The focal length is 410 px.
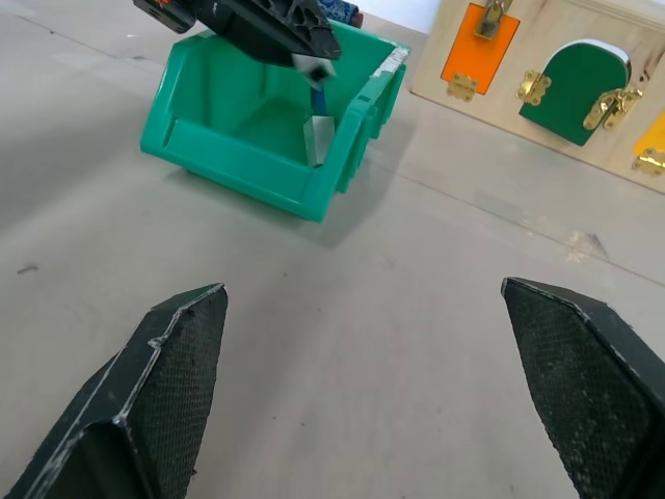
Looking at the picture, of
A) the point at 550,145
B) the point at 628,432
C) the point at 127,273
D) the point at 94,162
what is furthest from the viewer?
the point at 550,145

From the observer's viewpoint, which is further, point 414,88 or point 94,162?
point 414,88

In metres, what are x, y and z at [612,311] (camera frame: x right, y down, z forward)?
(0.051, 0.011, 0.073)

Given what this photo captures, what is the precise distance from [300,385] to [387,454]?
4.5 centimetres

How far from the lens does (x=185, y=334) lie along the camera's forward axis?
0.076 m

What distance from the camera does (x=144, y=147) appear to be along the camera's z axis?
227 millimetres

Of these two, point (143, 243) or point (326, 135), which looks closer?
point (143, 243)

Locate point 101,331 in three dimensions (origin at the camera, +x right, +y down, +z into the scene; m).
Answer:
(-0.098, 0.034, 0.177)

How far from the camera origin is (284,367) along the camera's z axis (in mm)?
184

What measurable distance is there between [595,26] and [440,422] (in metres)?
0.350

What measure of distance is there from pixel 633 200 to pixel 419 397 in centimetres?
31.8

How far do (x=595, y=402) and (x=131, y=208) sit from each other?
0.232 metres

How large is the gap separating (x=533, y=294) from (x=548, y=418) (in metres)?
0.025

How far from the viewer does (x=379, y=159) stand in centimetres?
32.8

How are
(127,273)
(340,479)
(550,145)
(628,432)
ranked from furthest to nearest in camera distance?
1. (550,145)
2. (127,273)
3. (340,479)
4. (628,432)

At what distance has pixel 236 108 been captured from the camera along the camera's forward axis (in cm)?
29.1

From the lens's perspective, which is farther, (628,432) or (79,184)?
(79,184)

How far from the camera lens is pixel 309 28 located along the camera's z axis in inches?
8.08

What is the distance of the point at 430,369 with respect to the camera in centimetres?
19.5

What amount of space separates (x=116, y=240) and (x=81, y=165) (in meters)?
0.069

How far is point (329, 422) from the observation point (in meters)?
0.171

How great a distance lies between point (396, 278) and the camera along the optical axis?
9.34 inches

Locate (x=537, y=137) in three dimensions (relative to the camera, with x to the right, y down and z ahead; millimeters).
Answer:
(207, -112, 404)
